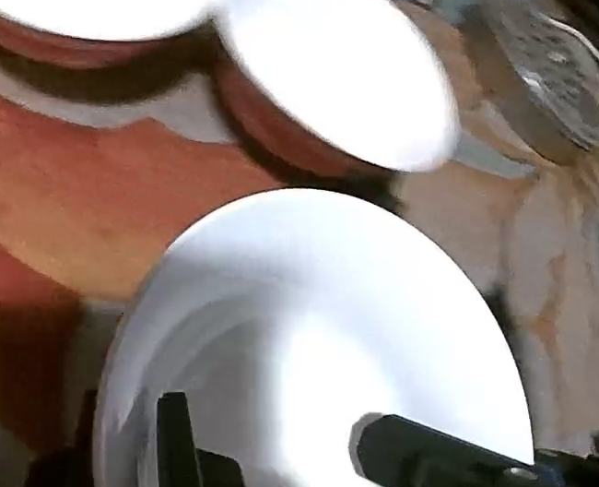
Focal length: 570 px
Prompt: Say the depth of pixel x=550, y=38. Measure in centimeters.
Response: 40 centimeters

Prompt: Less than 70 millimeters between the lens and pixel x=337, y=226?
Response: nope

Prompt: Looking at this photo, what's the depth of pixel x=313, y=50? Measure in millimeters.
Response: 247 millimeters

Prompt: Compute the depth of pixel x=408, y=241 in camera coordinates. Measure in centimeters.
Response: 14 centimeters

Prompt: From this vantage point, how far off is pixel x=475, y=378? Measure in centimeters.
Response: 15 centimeters

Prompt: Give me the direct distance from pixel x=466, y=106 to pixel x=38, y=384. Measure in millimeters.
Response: 297 millimeters

